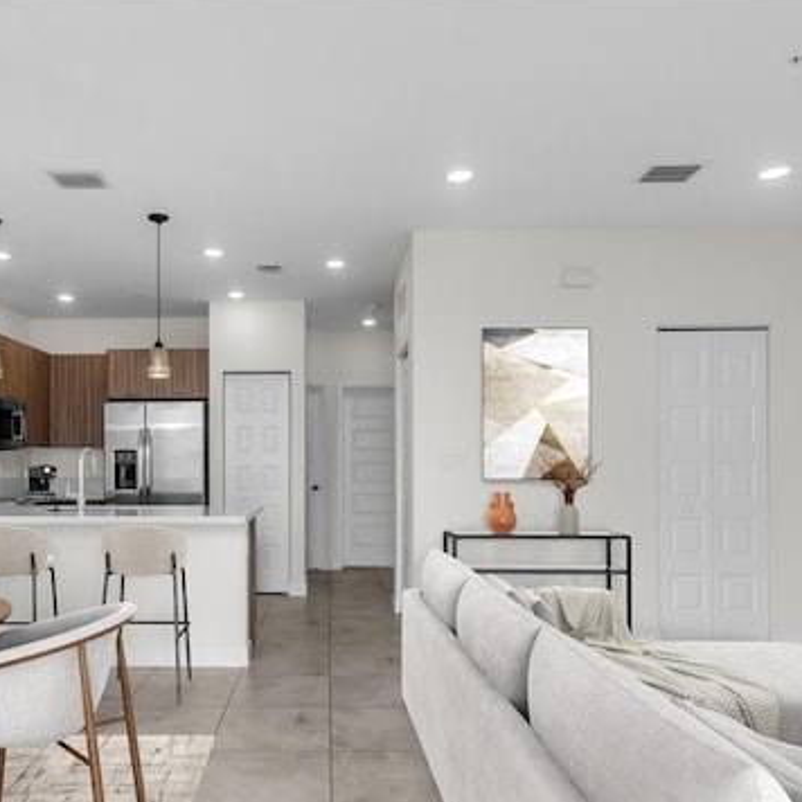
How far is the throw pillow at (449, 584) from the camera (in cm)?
285.4
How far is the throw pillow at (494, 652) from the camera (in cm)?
203.5
